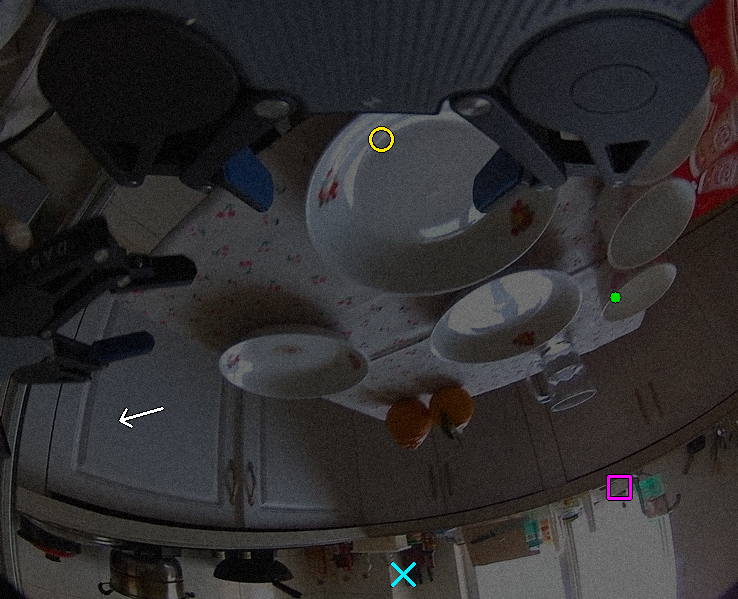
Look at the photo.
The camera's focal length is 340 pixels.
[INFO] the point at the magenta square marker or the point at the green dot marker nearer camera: The point at the green dot marker.
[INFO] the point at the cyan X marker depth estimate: 1.246 m.
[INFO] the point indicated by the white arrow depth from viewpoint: 0.636 m.
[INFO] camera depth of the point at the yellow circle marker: 0.201 m.
